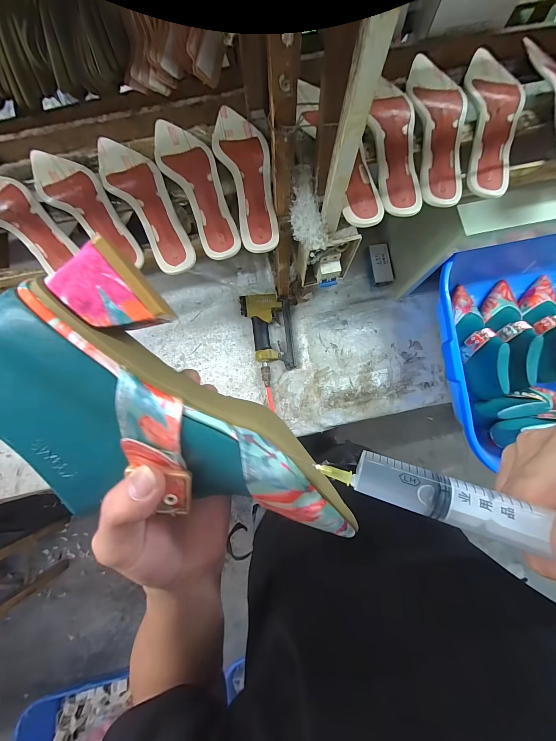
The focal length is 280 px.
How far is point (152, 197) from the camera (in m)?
0.428
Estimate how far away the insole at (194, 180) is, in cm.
44.3
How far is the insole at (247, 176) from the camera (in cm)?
44.7
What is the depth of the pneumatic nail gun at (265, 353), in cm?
72.0
